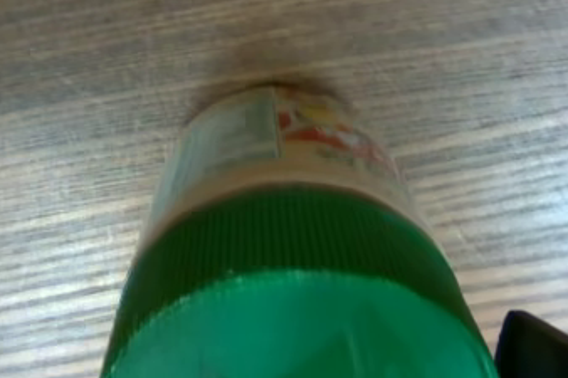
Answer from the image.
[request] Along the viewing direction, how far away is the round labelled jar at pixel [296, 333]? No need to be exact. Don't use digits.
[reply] Eight centimetres.
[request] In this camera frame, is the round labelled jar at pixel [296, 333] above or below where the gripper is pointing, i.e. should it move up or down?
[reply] Up.
